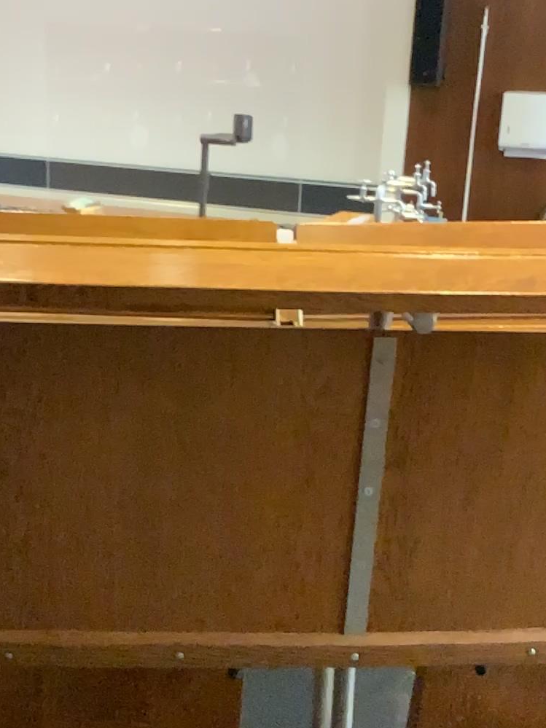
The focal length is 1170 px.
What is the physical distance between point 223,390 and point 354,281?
0.77 feet

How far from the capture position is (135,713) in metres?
1.62

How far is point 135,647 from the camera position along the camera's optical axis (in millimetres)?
1455

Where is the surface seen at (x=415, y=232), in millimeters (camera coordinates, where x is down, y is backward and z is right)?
(-148, -1314, 159)

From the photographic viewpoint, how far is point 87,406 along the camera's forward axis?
1348 millimetres

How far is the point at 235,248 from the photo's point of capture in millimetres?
1226

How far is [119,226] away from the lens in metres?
1.25

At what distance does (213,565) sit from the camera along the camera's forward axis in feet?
4.72

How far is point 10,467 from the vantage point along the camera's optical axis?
1.37m

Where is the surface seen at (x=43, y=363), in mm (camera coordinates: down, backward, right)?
(0, -1322, -262)

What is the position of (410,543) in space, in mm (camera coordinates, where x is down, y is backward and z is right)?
(221, -1462, 167)

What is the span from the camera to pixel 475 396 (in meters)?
1.40

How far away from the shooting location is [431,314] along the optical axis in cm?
123
